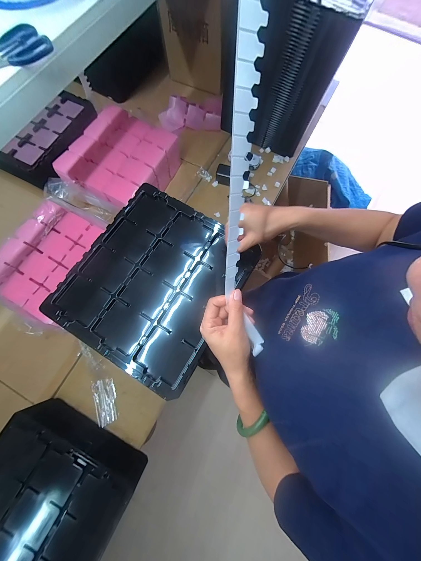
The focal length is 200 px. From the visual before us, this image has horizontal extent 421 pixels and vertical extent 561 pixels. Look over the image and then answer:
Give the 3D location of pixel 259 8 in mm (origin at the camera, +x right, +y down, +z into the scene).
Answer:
(44, -247, 184)

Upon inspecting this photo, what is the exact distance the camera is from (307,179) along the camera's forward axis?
43.16 inches

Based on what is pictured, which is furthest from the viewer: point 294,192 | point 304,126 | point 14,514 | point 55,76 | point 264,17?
point 294,192

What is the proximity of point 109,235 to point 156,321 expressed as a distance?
0.228 metres

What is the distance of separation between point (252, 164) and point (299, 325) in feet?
2.443

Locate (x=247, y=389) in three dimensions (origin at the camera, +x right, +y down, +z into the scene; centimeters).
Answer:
(5.7, 16.6, 30.7)

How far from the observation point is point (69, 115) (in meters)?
0.734

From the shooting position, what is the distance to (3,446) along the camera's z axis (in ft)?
1.440

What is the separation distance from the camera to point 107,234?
1.507 ft

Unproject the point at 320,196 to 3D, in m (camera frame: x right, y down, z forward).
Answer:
(0.633, -0.484, 1.167)

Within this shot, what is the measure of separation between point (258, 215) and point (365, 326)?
23.2 cm

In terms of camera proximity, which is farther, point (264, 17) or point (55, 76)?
point (55, 76)

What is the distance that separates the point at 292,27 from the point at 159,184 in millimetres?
546

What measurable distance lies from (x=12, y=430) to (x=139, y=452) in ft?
1.003

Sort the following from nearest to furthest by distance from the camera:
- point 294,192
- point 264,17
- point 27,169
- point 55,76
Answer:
1. point 264,17
2. point 55,76
3. point 27,169
4. point 294,192

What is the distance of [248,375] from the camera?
0.313m

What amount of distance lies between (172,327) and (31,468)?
45.4cm

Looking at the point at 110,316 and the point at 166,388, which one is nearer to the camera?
the point at 166,388

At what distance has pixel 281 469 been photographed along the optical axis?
0.284m

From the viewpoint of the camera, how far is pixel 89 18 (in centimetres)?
37.3

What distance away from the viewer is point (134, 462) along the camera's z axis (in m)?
0.526

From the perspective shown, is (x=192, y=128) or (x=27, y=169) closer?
(x=27, y=169)

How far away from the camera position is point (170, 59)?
844 millimetres
